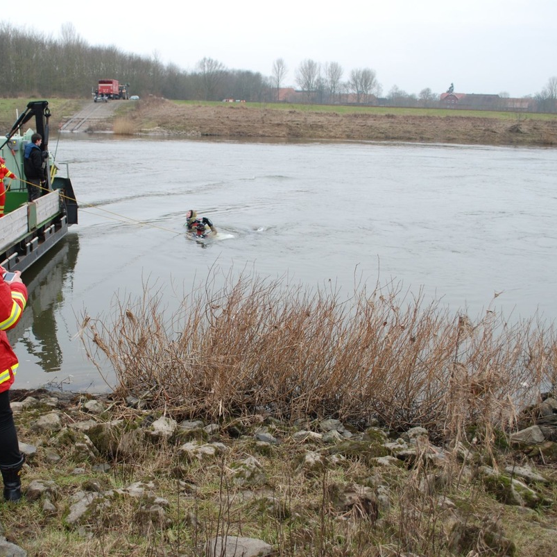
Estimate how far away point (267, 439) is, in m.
5.262
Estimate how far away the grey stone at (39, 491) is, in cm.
376.2
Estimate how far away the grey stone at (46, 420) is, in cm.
507.4
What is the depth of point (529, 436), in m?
5.332
